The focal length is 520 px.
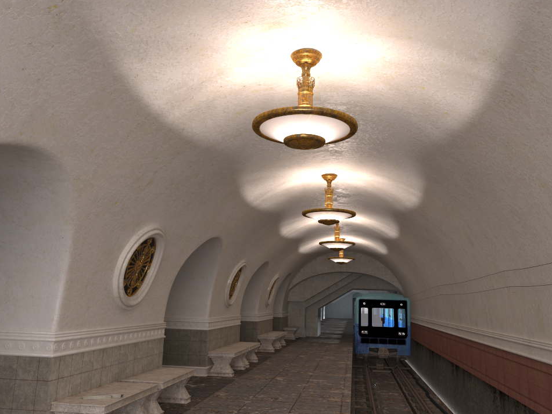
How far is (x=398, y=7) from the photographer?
401 cm

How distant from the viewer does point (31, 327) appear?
564 centimetres

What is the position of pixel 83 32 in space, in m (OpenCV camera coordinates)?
(-1.41, -1.28, 3.79)

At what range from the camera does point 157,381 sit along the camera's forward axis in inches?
281

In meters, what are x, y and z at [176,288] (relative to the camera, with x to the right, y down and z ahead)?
(-2.22, 1.84, 11.60)

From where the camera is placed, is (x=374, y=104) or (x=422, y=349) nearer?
(x=374, y=104)

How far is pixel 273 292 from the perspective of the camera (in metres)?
19.5

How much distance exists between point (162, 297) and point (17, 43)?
5.71 metres

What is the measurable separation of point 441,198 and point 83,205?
5502mm

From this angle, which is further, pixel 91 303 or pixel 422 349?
pixel 422 349

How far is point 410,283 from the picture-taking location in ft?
63.1

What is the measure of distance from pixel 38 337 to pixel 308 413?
407cm

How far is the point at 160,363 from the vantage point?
8623 mm

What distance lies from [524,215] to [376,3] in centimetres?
332

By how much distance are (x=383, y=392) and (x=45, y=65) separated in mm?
15492

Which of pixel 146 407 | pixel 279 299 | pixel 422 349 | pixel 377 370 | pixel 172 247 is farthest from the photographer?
pixel 279 299

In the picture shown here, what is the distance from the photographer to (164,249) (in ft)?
26.4

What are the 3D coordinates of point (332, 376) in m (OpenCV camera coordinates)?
(1.29, 3.85, 11.72)

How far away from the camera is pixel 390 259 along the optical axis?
19.8 meters

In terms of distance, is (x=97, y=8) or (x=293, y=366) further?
(x=293, y=366)

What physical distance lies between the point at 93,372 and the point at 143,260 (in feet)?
5.50

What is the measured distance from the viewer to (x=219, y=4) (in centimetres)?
409

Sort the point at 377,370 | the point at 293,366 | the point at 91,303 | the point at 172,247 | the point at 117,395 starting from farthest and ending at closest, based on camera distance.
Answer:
the point at 377,370 > the point at 293,366 > the point at 172,247 > the point at 91,303 > the point at 117,395
